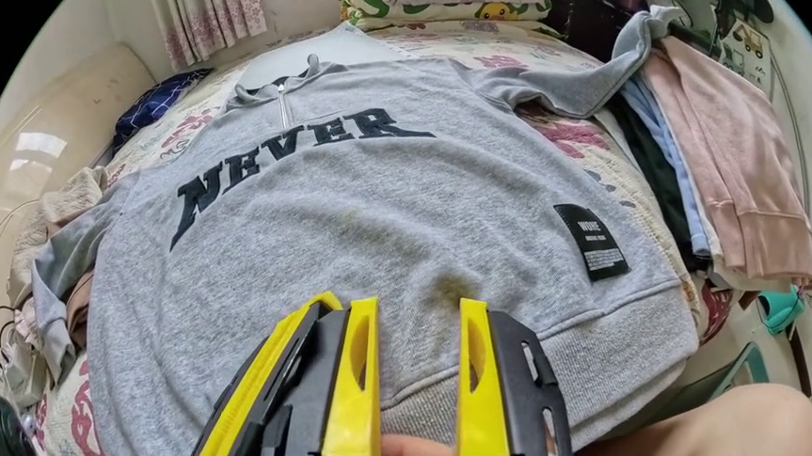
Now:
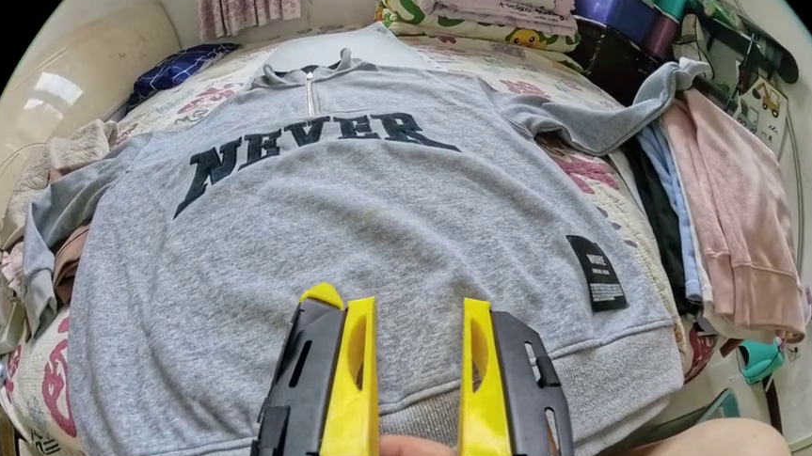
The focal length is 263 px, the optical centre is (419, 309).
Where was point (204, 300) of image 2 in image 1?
[206, 324]
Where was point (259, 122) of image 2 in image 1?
[237, 143]
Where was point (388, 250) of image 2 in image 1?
[370, 249]
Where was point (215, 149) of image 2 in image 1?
[199, 177]
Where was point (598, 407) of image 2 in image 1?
[606, 382]
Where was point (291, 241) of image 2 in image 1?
[278, 255]
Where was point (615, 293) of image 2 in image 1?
[614, 259]
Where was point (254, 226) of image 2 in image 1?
[243, 246]
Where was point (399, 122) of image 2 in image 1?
[372, 118]
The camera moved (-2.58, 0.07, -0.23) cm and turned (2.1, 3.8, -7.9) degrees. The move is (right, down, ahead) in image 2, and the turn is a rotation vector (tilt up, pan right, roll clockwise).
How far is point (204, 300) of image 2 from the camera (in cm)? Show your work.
Same point in image 1: (206, 324)
Lens distortion: too large to triangulate
Estimated depth ≈ 20.6 cm
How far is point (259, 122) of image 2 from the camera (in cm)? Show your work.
Same point in image 1: (237, 143)
Lens distortion: too large to triangulate
Estimated depth ≈ 34.9 cm
